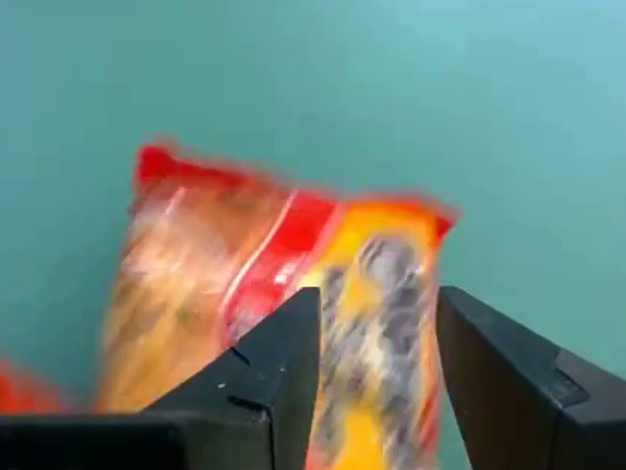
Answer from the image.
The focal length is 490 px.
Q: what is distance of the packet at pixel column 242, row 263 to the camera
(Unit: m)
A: approx. 0.154 meters
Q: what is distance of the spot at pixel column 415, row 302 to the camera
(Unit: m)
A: approx. 0.157 meters
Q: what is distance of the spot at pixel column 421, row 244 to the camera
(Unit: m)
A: approx. 0.166 meters
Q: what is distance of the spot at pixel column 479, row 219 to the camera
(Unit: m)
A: approx. 0.211 meters
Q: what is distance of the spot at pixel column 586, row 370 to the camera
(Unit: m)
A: approx. 0.067 meters
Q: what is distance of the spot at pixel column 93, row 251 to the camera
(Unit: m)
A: approx. 0.189 meters
